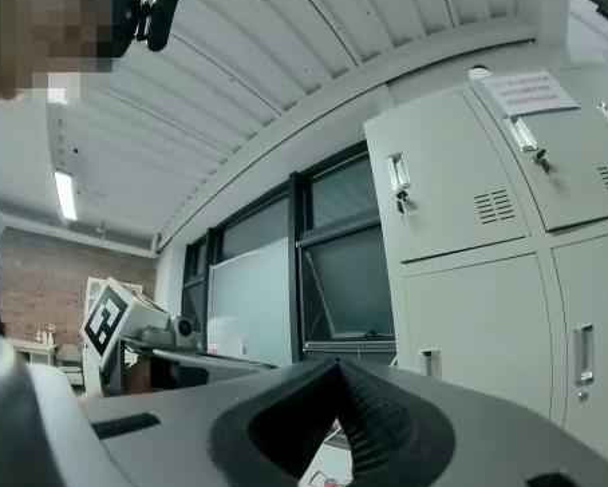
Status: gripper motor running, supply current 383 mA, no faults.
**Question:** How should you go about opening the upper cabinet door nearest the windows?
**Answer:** Check it's unlocked, then pull the handle gently.

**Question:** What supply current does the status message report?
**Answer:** 383 mA

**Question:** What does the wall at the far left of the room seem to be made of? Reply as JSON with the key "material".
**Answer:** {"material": "brick"}

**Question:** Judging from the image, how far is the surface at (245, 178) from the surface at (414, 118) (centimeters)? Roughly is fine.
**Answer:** 181

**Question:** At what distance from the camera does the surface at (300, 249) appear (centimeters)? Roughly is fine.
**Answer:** 161

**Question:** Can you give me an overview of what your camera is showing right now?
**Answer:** I'm in an indoor room with a white ribbed ceiling, dark-framed windows and a brick wall in the far background. Pale metal cabinets with keys hanging from some of their locks stand on the right, and a device carrying a black-and-white square marker is on the left. My gripper fills the bottom of the view.

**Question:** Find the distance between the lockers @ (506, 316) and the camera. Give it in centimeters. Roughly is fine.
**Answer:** 22

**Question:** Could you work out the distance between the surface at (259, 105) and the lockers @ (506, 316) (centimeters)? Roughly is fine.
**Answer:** 195

